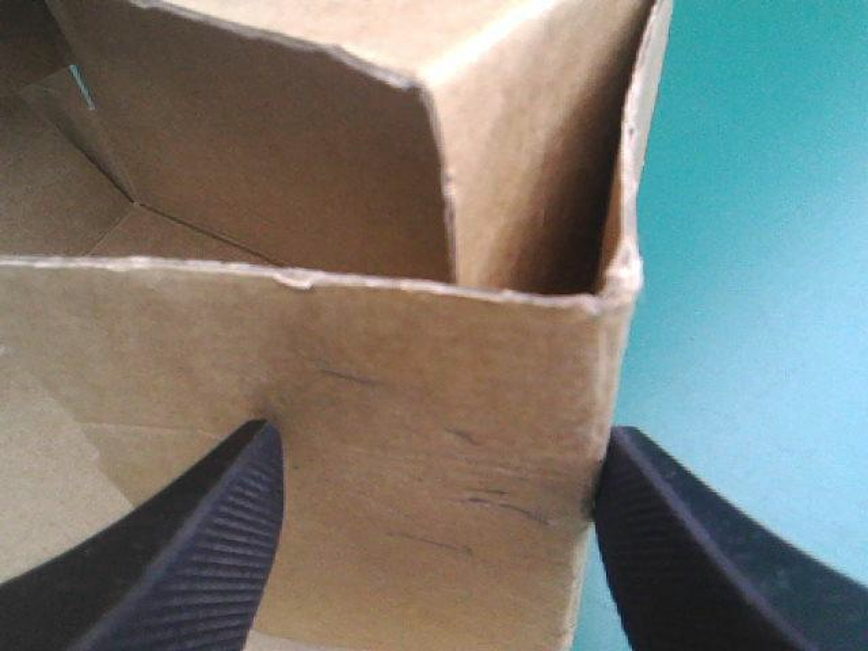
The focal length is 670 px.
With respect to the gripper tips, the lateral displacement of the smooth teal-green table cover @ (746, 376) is 5 inches right.
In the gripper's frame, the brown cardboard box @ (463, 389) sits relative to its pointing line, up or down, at 1 inch up.
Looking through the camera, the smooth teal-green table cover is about 11 inches away.
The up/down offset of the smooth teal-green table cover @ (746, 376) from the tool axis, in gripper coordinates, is 2 inches down.
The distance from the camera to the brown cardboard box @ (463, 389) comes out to 4 inches.
